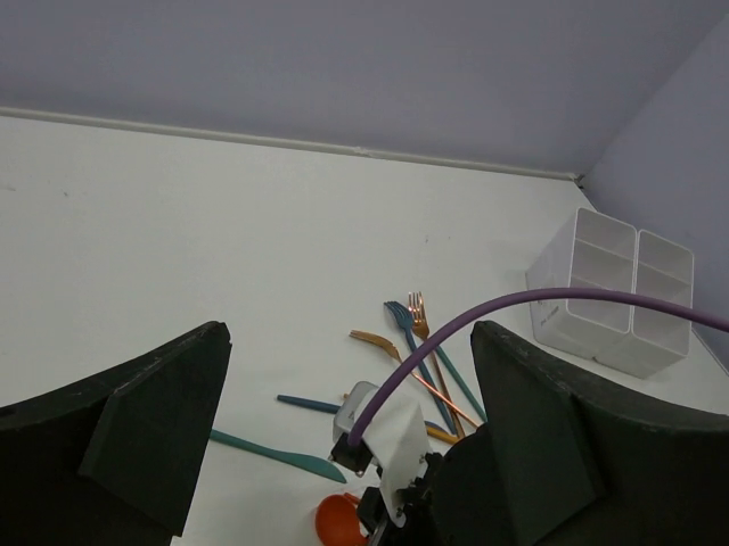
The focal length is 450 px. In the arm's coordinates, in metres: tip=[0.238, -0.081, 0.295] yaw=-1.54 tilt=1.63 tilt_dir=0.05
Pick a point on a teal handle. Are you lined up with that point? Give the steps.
Teal handle: pixel (310, 463)
Where the gripper would land, going straight down: (248, 533)
Gap right in the image ~ 0.046 m
Gap up in the image ~ 0.061 m
Image right, in the arm's axes = (cos(yaw), sin(yaw)) = (cos(-1.54), sin(-1.54)) = (0.031, -1.000)
Image up, in the arm's axes = (-sin(yaw), cos(yaw)) = (1.000, 0.031)
Move = gap right * image right + gap up * image up = 0.046 * (0.031, -1.000) + 0.061 * (1.000, 0.031) = (0.062, -0.044) m
Target = tip + move = (0.238, -0.081) + (0.062, -0.044) = (0.300, -0.125) m
Length of the move = sqrt(0.062**2 + (-0.044)**2) = 0.076 m
Lined up (within 0.02 m)? 0.076 >= 0.02, so no
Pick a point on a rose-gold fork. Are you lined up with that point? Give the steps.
Rose-gold fork: pixel (416, 306)
Where the gripper would land, going straight down: (248, 533)
Gap right in the image ~ 0.163 m
Gap up in the image ~ 0.269 m
Image right, in the arm's axes = (cos(yaw), sin(yaw)) = (cos(-1.54), sin(-1.54)) = (0.031, -1.000)
Image up, in the arm's axes = (-sin(yaw), cos(yaw)) = (1.000, 0.031)
Move = gap right * image right + gap up * image up = 0.163 * (0.031, -1.000) + 0.269 * (1.000, 0.031) = (0.274, -0.155) m
Target = tip + move = (0.238, -0.081) + (0.274, -0.155) = (0.512, -0.236) m
Length of the move = sqrt(0.274**2 + (-0.155)**2) = 0.315 m
Lined up (within 0.02 m)? 0.315 >= 0.02, so no
